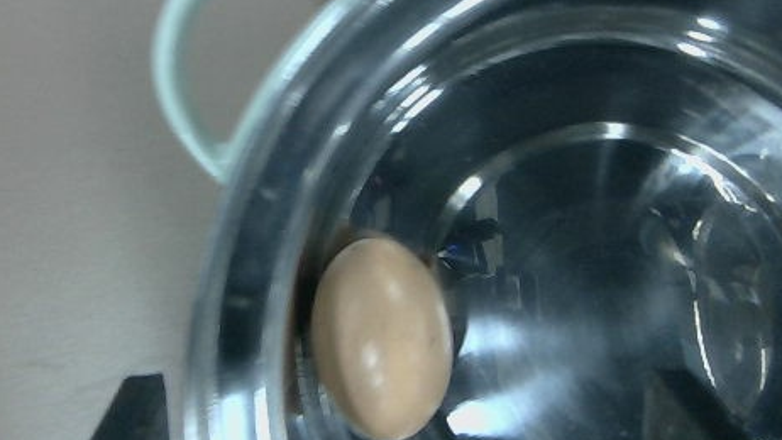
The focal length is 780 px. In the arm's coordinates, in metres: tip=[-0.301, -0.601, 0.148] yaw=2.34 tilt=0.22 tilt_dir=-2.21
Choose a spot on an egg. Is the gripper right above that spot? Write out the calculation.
Egg: pixel (378, 327)
Going straight down, the gripper lands at: (391, 333)
Gap right in the image ~ -0.004 m
Gap up in the image ~ 0.001 m
Image right, in the arm's axes = (cos(yaw), sin(yaw)) = (cos(2.34), sin(2.34)) = (-0.696, 0.718)
Image up, in the arm's axes = (-sin(yaw), cos(yaw)) = (-0.718, -0.696)
Move = gap right * image right + gap up * image up = -0.004 * (-0.696, 0.718) + 0.001 * (-0.718, -0.696) = (0.002, -0.004) m
New position = tip + move = (-0.301, -0.601) + (0.002, -0.004) = (-0.299, -0.605) m
Length of the move = sqrt(0.002**2 + (-0.004)**2) = 0.004 m
Lined up (within 0.02 m)? 0.004 < 0.02, so yes
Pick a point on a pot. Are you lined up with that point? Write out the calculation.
Pot: pixel (600, 99)
Going straight down, the gripper lands at: (391, 333)
Gap right in the image ~ 0.074 m
Gap up in the image ~ 0.072 m
Image right, in the arm's axes = (cos(yaw), sin(yaw)) = (cos(2.34), sin(2.34)) = (-0.696, 0.718)
Image up, in the arm's axes = (-sin(yaw), cos(yaw)) = (-0.718, -0.696)
Move = gap right * image right + gap up * image up = 0.074 * (-0.696, 0.718) + 0.072 * (-0.718, -0.696) = (-0.103, 0.003) m
New position = tip + move = (-0.301, -0.601) + (-0.103, 0.003) = (-0.404, -0.598) m
Length of the move = sqrt((-0.103)**2 + 0.003**2) = 0.103 m
Lined up (within 0.02 m)? 0.103 >= 0.02, so no
